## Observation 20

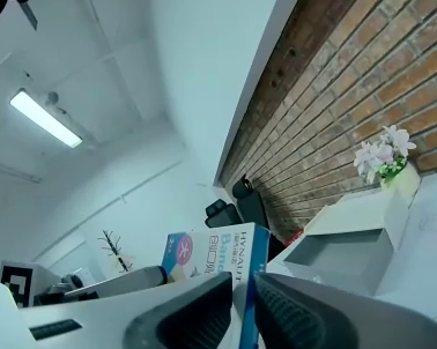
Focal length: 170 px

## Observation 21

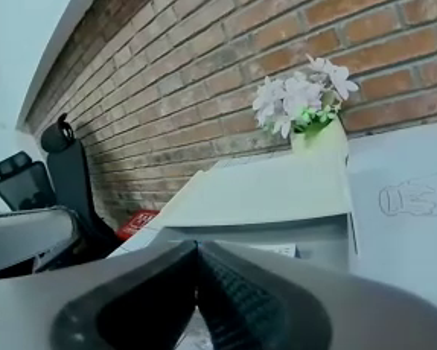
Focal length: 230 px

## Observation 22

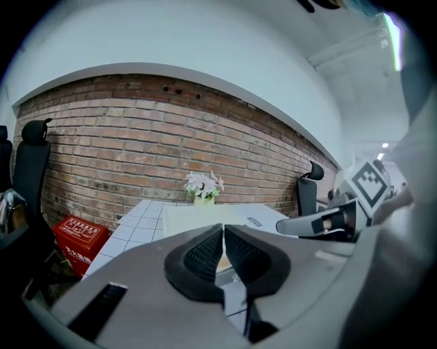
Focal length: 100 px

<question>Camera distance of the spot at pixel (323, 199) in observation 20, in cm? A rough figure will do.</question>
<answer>Maybe 85 centimetres.</answer>
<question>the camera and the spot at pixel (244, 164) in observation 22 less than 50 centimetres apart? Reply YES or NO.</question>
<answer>NO</answer>
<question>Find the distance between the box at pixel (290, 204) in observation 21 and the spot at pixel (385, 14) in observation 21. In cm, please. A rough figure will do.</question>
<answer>Straight line: 40 centimetres.</answer>
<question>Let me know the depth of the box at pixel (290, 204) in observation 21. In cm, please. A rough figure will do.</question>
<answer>Approximately 25 centimetres.</answer>
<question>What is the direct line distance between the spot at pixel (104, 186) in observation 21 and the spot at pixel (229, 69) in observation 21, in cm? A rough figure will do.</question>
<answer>116 centimetres or so.</answer>
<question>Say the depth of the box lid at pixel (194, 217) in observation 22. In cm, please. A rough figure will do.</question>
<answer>Its depth is about 30 centimetres.</answer>
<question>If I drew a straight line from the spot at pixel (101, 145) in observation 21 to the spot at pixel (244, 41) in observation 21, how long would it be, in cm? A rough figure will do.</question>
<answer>Estimated: 96 centimetres.</answer>
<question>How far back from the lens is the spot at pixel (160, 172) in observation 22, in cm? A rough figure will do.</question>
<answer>Roughly 50 centimetres.</answer>
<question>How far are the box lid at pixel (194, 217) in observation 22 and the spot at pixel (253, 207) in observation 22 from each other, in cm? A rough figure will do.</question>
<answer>It's about 49 centimetres.</answer>
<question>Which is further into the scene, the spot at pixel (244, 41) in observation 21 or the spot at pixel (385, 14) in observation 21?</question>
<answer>That would be the spot at pixel (244, 41) in observation 21.</answer>
